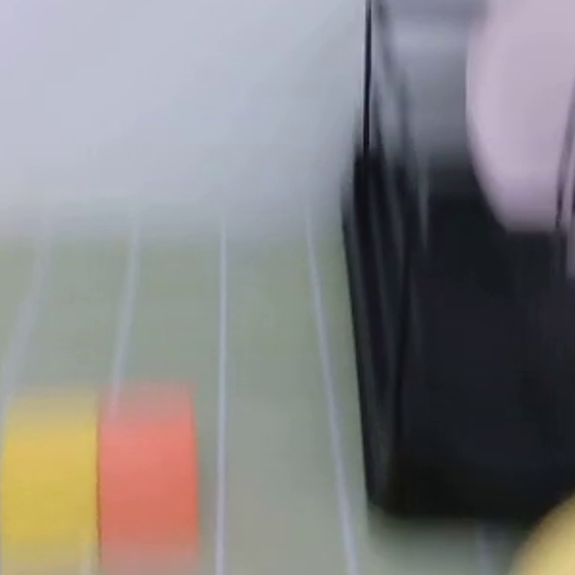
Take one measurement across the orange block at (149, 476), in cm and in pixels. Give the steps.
Actual span ≈ 3.6 cm
Opposite edges: (99, 479), (197, 475)
Span in the image = √((197 - 99)² + (479 - 475)²) = 98 px
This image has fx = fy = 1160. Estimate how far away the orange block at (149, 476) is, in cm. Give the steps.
Distance from the camera = focal length × actual span / span in the image = 1160 × 3.6 / 98 = 42.6 cm
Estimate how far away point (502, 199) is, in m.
0.624
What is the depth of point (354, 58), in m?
0.679
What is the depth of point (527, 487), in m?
0.450
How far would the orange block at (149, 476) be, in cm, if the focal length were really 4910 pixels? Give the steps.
Distance from the camera = focal length × actual span / span in the image = 4910 × 3.6 / 98 = 180.4 cm
